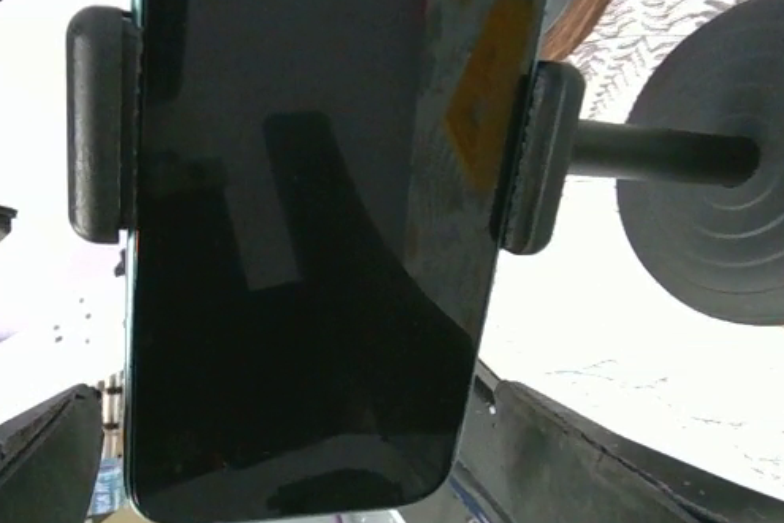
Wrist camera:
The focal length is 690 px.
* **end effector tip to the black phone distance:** 4.1 centimetres.
